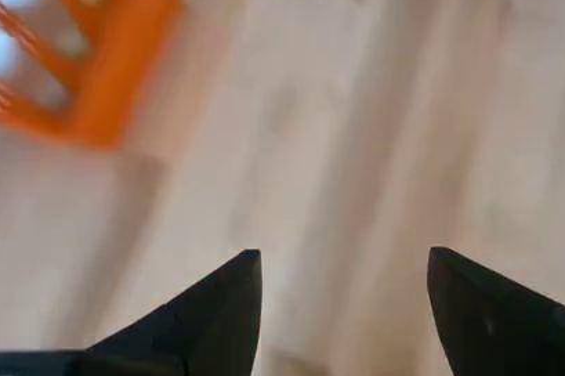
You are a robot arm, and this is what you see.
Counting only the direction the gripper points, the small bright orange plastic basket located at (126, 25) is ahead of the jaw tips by 172mm.
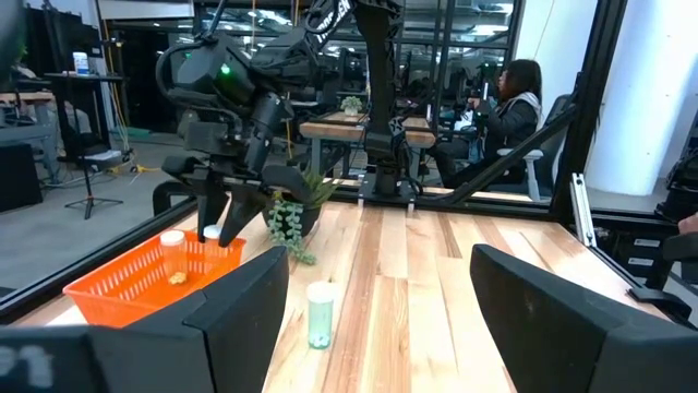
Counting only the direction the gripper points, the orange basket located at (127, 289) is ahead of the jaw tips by 228mm.
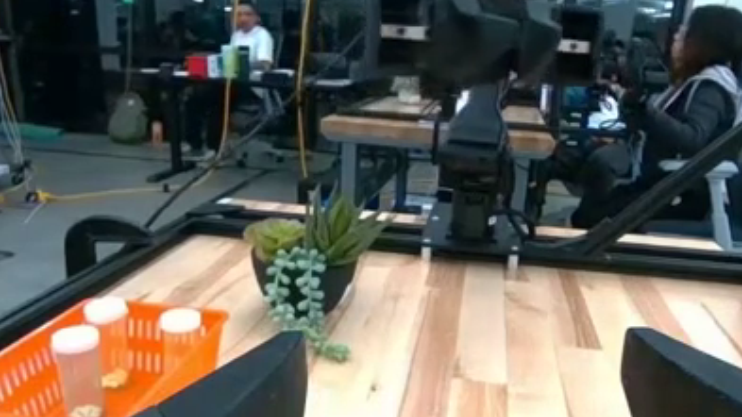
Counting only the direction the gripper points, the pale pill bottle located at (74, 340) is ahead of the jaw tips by 243mm.
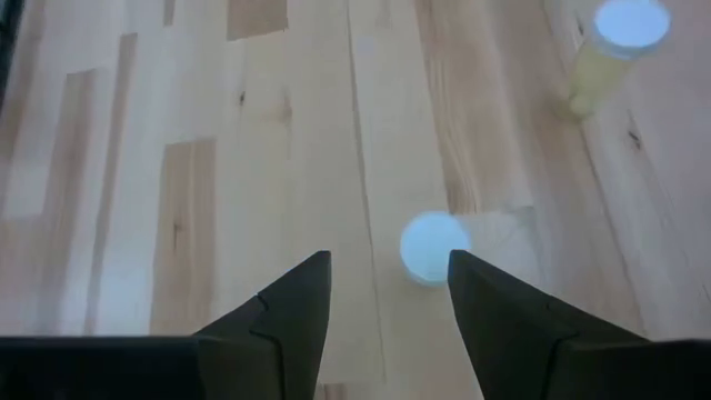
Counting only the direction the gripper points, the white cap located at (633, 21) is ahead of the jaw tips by 66mm.
